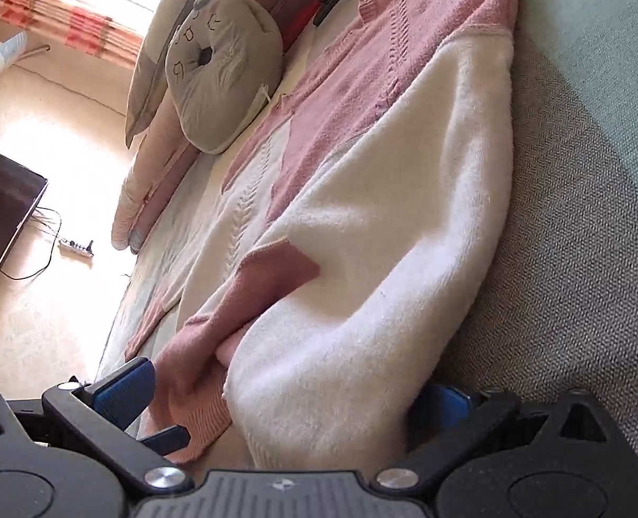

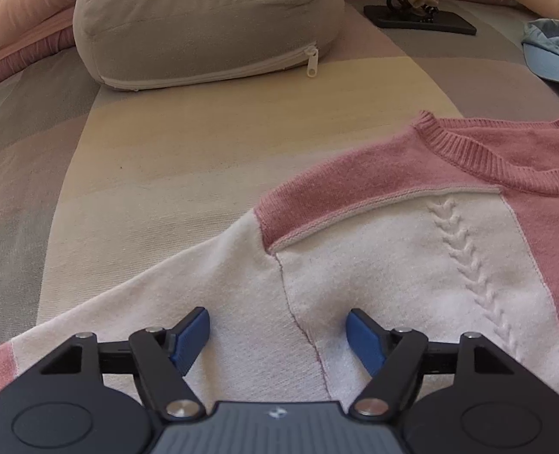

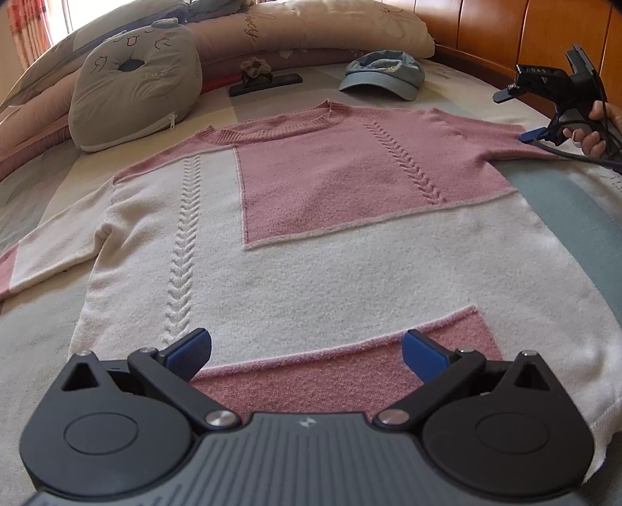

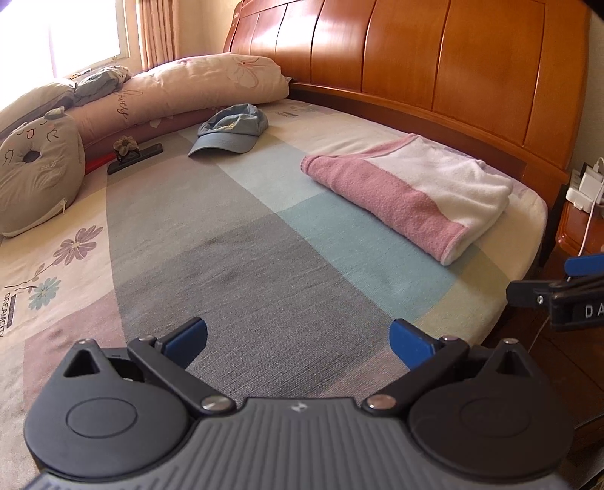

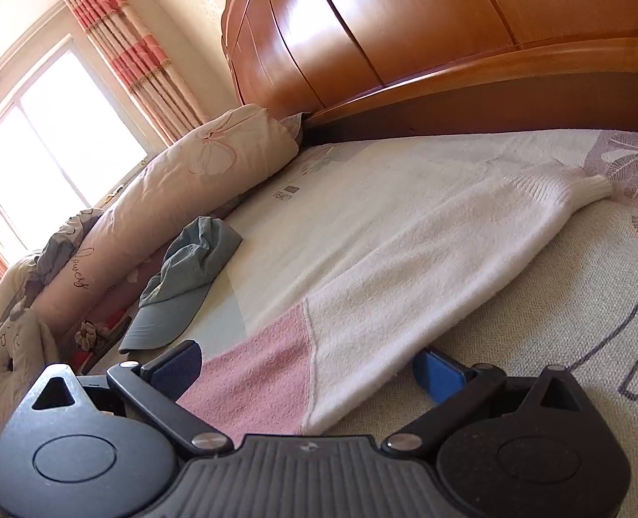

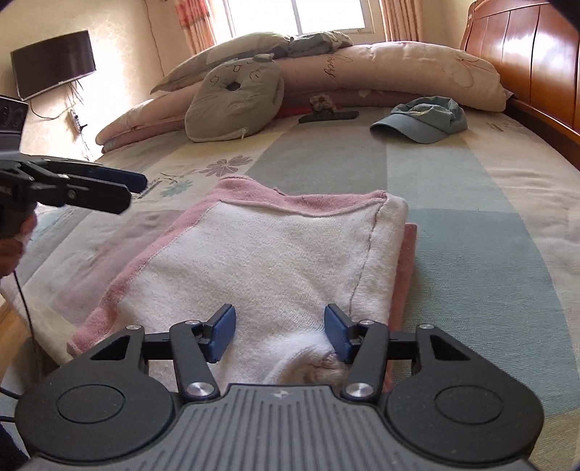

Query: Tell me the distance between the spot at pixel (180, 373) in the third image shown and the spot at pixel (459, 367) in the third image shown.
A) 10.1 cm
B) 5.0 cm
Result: A)
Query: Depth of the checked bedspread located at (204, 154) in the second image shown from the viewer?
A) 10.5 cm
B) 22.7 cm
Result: B)
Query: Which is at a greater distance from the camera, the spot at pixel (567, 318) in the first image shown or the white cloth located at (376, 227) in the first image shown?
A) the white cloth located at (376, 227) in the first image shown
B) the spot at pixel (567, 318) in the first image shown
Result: A)
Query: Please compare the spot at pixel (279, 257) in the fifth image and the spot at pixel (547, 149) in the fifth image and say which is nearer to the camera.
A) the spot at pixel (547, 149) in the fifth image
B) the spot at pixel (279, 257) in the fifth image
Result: A)
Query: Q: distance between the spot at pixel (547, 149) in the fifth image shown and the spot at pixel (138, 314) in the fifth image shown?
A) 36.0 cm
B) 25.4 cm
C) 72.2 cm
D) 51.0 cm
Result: D)
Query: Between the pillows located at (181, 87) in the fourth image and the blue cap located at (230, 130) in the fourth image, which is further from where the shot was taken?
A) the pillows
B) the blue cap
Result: A)
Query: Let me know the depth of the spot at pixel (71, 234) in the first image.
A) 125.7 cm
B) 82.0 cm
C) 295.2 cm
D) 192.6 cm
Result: D)
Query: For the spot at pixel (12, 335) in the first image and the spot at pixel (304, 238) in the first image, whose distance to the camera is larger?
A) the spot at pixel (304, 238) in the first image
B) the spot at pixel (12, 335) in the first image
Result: B)
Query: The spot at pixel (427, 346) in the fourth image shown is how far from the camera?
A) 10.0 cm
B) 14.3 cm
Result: A)
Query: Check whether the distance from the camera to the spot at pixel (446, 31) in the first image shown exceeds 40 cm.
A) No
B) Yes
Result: A)
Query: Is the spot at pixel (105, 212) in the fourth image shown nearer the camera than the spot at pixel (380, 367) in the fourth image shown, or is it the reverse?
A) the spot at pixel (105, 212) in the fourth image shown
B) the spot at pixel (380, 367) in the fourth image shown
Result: B)
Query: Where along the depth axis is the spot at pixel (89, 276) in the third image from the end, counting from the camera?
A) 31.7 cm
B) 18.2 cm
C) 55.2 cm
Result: A)
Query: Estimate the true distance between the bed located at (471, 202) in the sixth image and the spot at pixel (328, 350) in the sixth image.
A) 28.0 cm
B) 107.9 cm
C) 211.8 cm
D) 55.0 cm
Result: A)
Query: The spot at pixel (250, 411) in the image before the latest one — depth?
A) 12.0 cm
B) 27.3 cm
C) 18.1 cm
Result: C)
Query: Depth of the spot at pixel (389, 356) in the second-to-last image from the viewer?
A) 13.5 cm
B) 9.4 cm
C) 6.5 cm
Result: A)
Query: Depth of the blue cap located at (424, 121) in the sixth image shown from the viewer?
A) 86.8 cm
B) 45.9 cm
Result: B)
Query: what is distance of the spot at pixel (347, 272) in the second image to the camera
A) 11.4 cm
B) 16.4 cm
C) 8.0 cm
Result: B)
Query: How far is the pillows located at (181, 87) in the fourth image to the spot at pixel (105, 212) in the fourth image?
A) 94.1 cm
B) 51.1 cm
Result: B)
